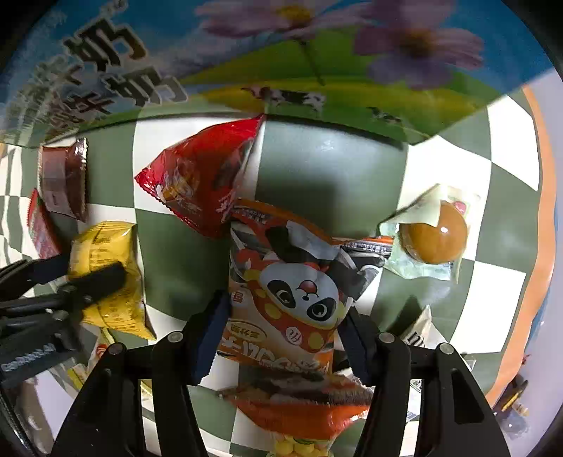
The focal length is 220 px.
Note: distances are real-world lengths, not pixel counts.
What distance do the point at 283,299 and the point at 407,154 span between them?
8.7cm

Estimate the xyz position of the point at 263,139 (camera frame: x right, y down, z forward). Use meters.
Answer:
(-0.010, -0.044, 0.093)

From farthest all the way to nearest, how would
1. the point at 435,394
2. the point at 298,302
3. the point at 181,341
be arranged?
1. the point at 298,302
2. the point at 181,341
3. the point at 435,394

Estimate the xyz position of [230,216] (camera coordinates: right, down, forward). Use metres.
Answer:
(-0.022, -0.008, 0.086)

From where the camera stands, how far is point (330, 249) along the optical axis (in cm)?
8.1

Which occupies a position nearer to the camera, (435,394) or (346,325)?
(435,394)

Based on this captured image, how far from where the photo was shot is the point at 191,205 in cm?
7.8

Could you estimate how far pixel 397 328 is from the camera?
0.349 feet

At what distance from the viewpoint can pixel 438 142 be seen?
0.081 metres

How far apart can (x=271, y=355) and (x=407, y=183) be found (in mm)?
103

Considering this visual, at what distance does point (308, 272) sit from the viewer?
8.2cm

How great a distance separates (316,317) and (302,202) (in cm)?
5.0

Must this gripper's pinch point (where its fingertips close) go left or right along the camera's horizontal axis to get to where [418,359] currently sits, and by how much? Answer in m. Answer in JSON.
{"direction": "right", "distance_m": 0.046}

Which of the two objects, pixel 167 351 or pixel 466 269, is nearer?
pixel 167 351

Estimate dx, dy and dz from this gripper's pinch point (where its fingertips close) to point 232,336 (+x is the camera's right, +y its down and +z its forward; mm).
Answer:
(-26, 12, -34)

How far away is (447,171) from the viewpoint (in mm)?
83

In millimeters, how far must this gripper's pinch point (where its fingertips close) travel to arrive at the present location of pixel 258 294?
45

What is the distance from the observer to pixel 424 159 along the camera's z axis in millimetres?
84

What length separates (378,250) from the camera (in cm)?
7.8

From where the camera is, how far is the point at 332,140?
90 mm

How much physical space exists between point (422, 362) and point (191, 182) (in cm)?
10.6

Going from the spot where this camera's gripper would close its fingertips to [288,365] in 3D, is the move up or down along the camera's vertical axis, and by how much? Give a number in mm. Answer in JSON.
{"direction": "down", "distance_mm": 27}

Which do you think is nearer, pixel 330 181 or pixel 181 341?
pixel 181 341

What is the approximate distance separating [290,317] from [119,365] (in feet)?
0.232

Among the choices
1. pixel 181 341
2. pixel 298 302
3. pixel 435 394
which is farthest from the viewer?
pixel 298 302

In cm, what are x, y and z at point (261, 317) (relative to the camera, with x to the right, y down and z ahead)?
(-1.0, 3.5, 9.0)

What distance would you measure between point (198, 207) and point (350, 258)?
0.061 metres
